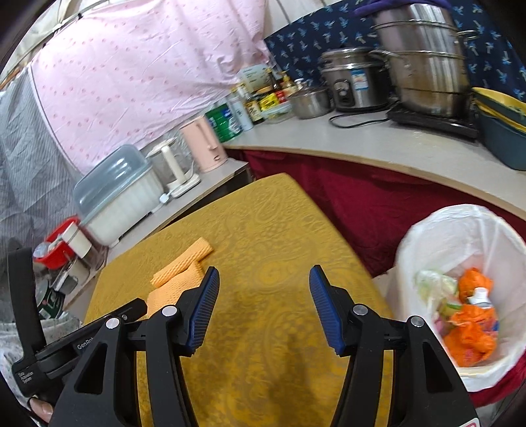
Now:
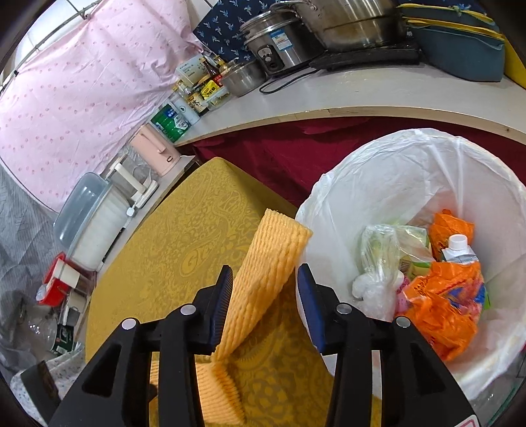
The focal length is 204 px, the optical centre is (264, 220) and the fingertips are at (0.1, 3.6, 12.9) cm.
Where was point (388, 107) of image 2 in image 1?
[456, 181]
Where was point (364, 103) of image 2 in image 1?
[438, 172]
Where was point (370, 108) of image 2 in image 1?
[443, 178]
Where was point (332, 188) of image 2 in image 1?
[419, 237]
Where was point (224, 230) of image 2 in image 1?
[313, 250]
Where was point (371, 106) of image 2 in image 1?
[444, 176]
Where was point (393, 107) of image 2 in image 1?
[459, 182]
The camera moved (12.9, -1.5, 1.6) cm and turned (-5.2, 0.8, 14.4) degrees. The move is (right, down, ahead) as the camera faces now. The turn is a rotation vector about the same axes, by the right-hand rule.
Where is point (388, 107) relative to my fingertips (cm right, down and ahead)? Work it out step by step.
Same point in image 1: (456, 181)
Lens distortion: too large to triangulate
Depth by eye ≈ 20.3 cm
Right of the camera ≈ 16.5 cm
Down from the camera ≈ -15.0 cm
Offset = (right, down, depth) - fingertips = (16.5, -15.0, 20.3) - (0.1, 3.6, 12.9) = (16.4, -18.6, 7.4) cm
If I closed now, would that point be between the fingertips? no
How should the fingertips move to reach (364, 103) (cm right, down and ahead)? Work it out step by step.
Same point in image 1: (438, 172)
Lens distortion: too large to triangulate
Depth by eye ≈ 23.2 cm
Right of the camera ≈ 14.3 cm
Down from the camera ≈ -16.8 cm
Offset = (right, down, depth) - fingertips = (14.3, -16.8, 23.2) - (0.1, 3.6, 12.9) = (14.2, -20.4, 10.3) cm
If I closed now, would that point be between the fingertips? no
